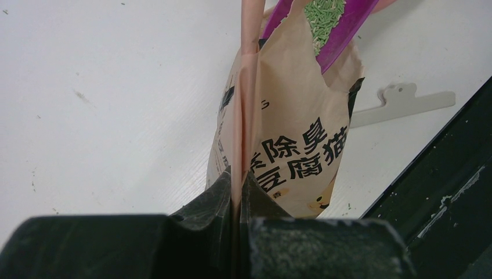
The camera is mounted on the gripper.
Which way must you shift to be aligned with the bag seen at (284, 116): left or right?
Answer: Right.
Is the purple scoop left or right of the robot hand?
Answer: Right.
